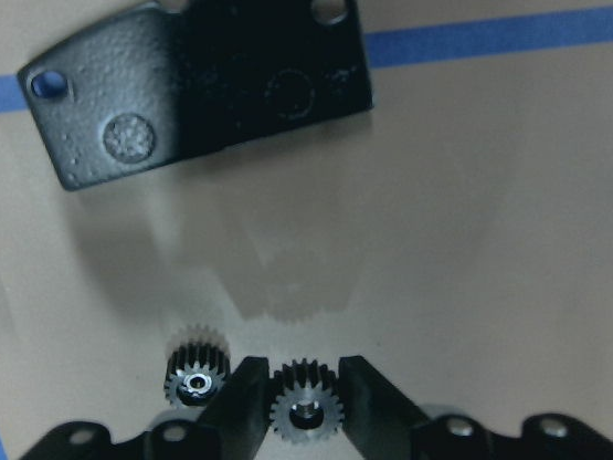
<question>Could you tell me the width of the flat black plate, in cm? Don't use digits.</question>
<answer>four centimetres</answer>
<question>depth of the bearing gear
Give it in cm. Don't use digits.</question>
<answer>fourteen centimetres</answer>
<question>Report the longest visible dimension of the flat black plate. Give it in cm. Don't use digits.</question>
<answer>nine centimetres</answer>
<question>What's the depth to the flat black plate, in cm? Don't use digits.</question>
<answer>fourteen centimetres</answer>
